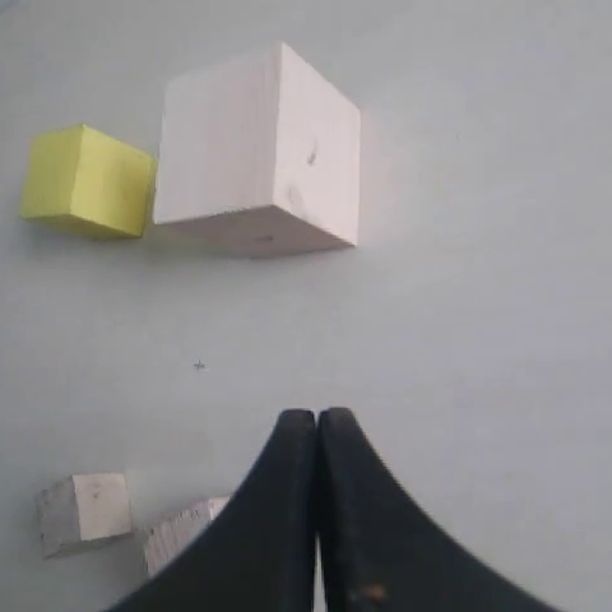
the bright yellow cube at (88, 184) range from camera (inches) = 16.6
L/R of the bright yellow cube at (88, 184) w.r.t. gripper = left
the large pale wood cube at (258, 177) alignment move from the gripper's centerline (inches; use signs: + is right and down) = [-0.9, -0.6]
planar TCP move to the small cube at (86, 509) (inches; use signs: + is right and down) = [-5.3, +7.6]
axial distance tip to the large pale wood cube at (258, 177) (inches) = 7.6
remaining stroke from the fingertips to the small cube at (86, 509) (inches) = 8.5
